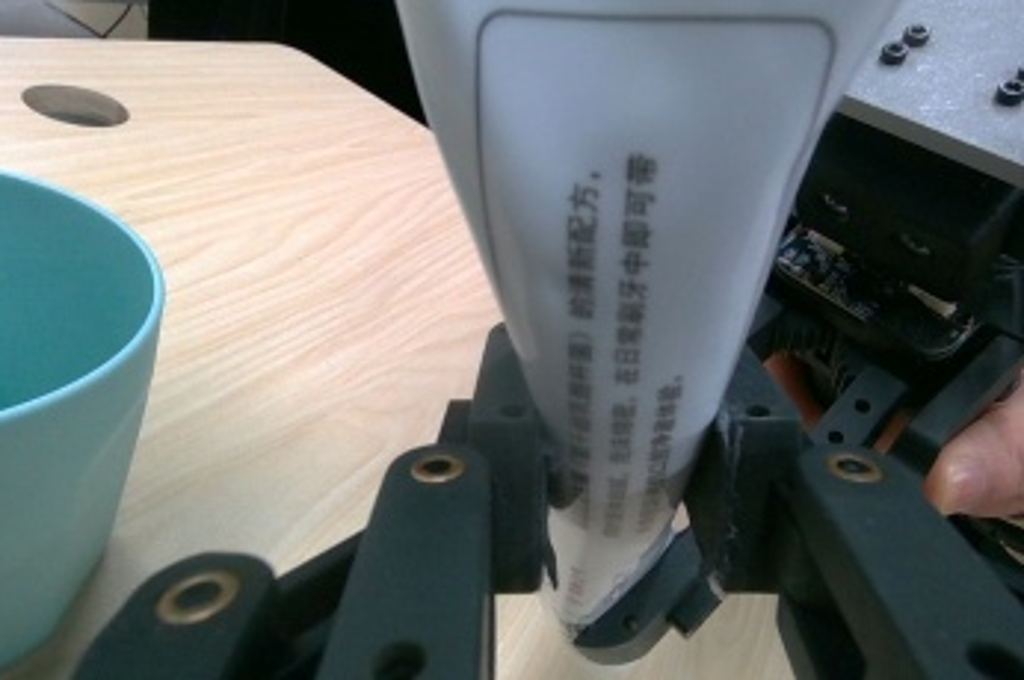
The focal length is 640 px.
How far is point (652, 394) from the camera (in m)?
0.073
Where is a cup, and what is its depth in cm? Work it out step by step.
Position in the image: (39, 273)
Edges: (41, 184), (41, 643)
Size in the image = 643 - 184 = 459 px
True size ≈ 11.7 cm
Depth = focal length × true size / size in the image = 640 × 11.7 / 459 = 16.3 cm
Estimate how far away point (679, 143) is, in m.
0.053
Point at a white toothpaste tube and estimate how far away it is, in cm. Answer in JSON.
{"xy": [631, 90], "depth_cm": 5.1}
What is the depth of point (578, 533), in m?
0.091
